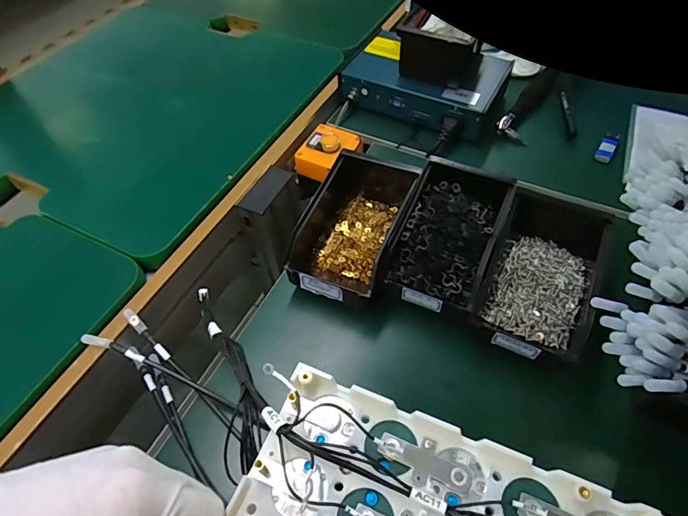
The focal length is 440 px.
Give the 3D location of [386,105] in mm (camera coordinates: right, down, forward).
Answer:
(66, -237, 674)

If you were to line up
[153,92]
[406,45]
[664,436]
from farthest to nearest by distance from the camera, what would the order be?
1. [153,92]
2. [406,45]
3. [664,436]

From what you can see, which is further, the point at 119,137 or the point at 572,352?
the point at 119,137

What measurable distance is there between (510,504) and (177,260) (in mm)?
406

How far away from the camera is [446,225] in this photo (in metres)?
0.48

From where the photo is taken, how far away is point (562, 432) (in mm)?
434

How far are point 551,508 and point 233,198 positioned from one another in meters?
0.46

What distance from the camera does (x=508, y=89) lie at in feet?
2.36

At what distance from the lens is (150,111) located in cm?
100.3

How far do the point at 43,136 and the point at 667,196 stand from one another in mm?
972

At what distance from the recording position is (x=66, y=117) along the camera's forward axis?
91.3 centimetres

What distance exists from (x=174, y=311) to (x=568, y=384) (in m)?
0.44

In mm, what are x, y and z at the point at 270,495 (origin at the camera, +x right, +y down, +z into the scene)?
(-44, 141, 258)

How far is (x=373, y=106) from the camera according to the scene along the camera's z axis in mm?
685

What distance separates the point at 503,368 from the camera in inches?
18.01

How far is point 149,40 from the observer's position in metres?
0.94

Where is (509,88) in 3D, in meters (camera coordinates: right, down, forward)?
(0.273, -0.280, 0.719)

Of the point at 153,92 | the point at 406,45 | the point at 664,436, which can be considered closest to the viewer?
the point at 664,436

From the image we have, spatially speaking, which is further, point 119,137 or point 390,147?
point 119,137

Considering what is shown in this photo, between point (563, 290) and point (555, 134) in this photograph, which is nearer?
point (563, 290)

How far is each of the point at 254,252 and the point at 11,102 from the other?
0.52m

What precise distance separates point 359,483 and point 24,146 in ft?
2.82

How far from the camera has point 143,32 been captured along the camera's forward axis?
3.064 ft
